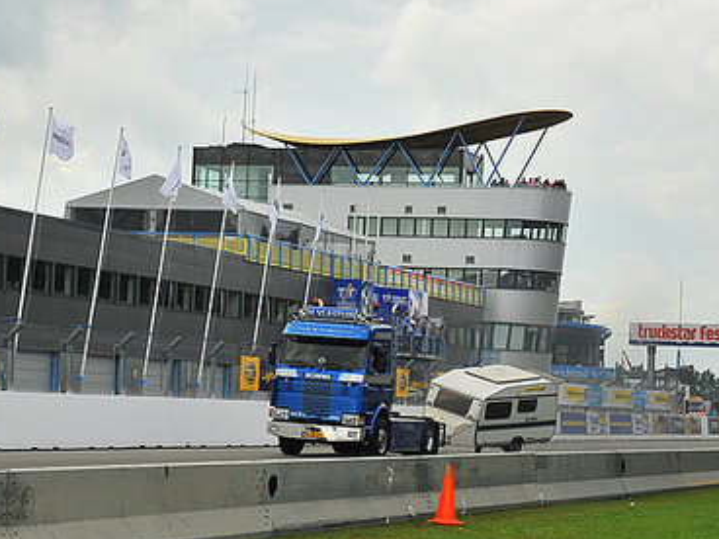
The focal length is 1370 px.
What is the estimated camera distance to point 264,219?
79576mm

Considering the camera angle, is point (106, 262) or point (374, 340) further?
point (106, 262)

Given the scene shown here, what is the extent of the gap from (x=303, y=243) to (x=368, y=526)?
2482 inches

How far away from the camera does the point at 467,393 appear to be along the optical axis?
147 feet

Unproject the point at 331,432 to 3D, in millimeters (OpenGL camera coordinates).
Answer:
(-667, -3844, -32143)

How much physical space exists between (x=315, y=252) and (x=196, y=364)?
3041 centimetres

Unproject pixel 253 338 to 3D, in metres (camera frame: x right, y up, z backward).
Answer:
(-5.17, -3.37, -66.40)

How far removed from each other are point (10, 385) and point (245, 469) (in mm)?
21403

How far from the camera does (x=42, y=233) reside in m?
52.3

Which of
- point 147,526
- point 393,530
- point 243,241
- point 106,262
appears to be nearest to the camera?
point 147,526

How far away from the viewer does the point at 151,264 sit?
59.7 meters

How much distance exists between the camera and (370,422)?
32539 millimetres

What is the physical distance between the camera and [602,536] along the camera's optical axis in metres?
16.8

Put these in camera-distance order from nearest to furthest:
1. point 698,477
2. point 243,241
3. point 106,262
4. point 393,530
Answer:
point 393,530
point 698,477
point 106,262
point 243,241

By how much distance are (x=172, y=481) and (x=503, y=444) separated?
1322 inches

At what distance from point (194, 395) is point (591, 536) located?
29.6m

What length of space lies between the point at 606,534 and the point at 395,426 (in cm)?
1732

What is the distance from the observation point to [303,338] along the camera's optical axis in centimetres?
3296

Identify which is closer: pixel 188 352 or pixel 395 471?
pixel 395 471

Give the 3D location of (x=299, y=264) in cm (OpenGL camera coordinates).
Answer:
(-325, 26, -7478)

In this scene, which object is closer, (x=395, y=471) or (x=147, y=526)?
(x=147, y=526)

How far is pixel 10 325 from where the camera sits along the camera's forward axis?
34837mm

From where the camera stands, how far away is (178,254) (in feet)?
202
